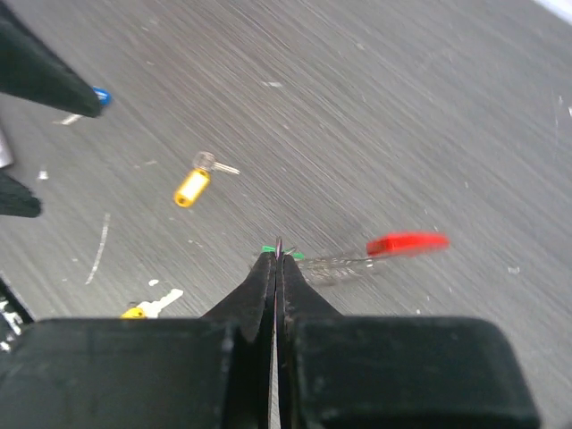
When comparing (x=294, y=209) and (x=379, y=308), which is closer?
(x=379, y=308)

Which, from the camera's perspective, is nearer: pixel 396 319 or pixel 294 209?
pixel 396 319

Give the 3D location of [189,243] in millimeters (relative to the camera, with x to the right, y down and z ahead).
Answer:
(-100, 27, 381)

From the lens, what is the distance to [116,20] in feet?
1.517

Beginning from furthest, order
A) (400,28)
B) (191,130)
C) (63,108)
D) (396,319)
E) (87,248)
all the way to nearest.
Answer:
(400,28)
(191,130)
(87,248)
(63,108)
(396,319)

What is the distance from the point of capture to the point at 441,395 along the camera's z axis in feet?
0.099

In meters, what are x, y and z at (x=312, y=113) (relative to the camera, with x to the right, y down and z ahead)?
(0.037, -0.124, 0.417)

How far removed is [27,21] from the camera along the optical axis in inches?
18.36

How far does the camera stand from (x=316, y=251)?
0.374 meters

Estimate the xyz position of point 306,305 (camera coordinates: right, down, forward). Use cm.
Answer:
(0.6, 2.2, 8.9)

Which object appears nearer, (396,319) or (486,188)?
(396,319)

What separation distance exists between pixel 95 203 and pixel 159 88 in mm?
160

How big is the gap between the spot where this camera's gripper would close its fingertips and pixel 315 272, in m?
0.226

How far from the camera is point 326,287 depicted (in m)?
0.365

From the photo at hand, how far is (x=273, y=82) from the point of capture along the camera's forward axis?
1.409 feet

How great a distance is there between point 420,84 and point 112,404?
46.9 cm

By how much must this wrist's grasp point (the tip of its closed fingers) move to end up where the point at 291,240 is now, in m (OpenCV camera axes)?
(0.014, 0.006, 0.229)

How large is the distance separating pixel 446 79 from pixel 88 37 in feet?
1.515

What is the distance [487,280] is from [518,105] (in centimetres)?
21.7

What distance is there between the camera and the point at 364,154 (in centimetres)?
40.2

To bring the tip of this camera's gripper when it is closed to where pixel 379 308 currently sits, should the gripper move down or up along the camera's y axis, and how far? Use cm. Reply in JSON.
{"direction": "down", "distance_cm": 7.4}

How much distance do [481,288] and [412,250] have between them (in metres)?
0.078

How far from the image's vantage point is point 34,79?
0.513 ft

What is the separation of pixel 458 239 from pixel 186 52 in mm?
395

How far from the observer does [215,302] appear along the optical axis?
14.31 inches

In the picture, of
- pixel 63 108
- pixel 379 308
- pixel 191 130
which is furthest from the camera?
pixel 191 130

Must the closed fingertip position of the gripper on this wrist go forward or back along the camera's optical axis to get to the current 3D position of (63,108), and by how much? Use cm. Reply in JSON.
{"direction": "forward", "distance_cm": 2.1}
